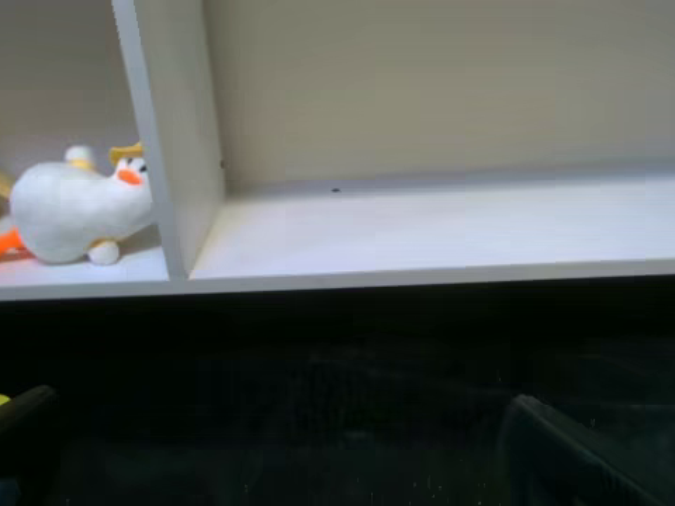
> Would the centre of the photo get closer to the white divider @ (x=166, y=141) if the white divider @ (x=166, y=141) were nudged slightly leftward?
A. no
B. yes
A
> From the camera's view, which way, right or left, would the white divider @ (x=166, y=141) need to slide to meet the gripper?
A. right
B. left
A
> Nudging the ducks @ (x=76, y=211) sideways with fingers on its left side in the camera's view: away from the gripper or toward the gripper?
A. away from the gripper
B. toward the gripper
B
